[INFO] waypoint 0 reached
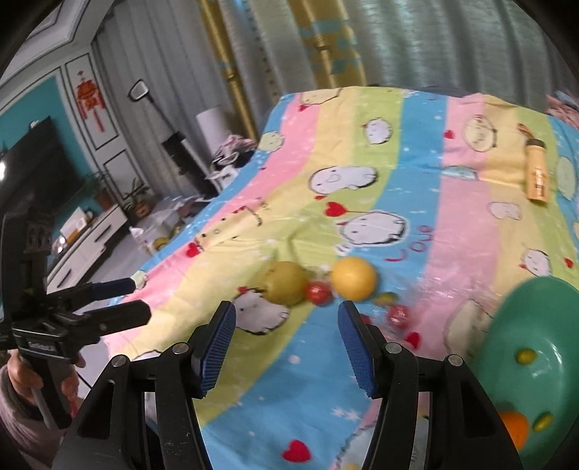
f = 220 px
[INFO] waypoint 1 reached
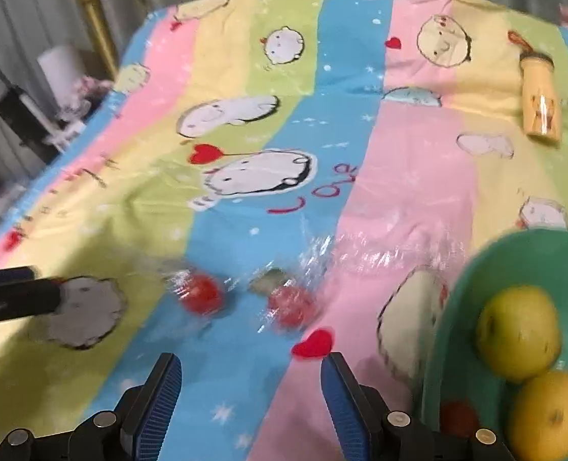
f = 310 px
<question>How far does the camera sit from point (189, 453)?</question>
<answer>139 millimetres.</answer>
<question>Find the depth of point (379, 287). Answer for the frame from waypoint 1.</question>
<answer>190 millimetres.</answer>
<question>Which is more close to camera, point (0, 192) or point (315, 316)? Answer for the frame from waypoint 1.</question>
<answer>Point (315, 316).</answer>
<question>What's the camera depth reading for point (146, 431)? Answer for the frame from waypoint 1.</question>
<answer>61 millimetres.</answer>
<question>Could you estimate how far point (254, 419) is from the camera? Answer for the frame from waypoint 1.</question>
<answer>153 millimetres.</answer>
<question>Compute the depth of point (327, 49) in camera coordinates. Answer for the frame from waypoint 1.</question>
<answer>475 millimetres.</answer>
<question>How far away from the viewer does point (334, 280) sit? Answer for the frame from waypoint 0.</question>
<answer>260 millimetres.</answer>
